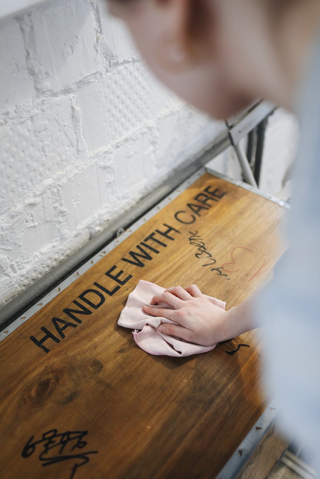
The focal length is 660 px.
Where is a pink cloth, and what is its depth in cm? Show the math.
Pixel: (153, 322)
Edge pixels: (127, 301), (198, 353)
Apparent span = √((198 − 127)² + (353 − 301)²) = 88 px
Physical span ≈ 16.0 cm
Distance from the camera = focal length × physical span ÷ apparent span = 660 × 16.0 ÷ 88 = 120.0 cm
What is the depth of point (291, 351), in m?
0.787
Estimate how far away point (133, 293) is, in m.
1.246
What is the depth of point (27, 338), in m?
1.195
